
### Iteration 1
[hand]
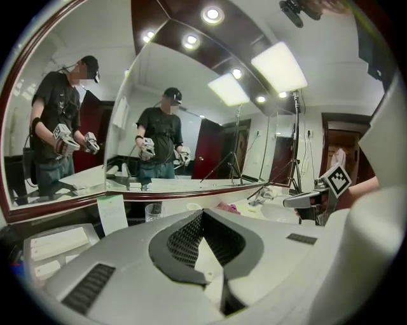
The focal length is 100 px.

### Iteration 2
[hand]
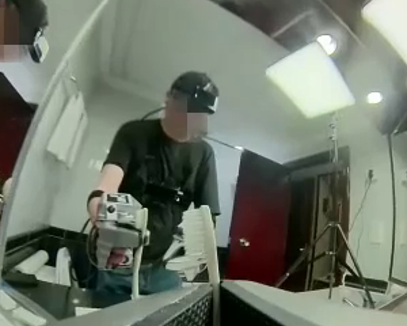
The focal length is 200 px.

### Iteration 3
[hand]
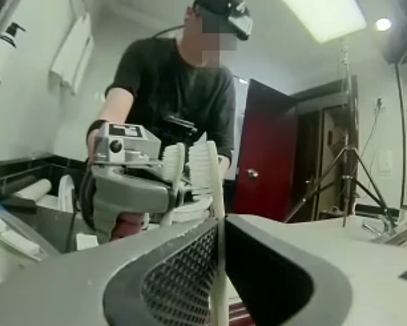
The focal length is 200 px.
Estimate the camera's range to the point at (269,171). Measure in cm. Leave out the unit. 184
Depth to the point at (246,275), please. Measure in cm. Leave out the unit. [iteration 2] 164
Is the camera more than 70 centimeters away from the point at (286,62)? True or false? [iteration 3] True.
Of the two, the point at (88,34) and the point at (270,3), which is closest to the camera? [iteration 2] point at (270,3)
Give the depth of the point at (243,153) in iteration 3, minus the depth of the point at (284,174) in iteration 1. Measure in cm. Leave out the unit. 63
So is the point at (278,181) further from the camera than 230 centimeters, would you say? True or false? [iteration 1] False.
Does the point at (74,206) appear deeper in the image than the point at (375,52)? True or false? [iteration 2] True.
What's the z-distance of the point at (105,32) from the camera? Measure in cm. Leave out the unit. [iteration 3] 130
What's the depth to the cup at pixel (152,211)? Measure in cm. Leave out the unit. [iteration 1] 34
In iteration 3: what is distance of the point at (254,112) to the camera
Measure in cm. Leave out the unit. 175
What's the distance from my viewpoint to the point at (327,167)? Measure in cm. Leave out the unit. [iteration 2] 175
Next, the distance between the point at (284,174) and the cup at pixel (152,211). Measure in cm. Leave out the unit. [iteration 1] 156
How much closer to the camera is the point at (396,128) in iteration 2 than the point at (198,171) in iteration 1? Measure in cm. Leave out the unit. 86
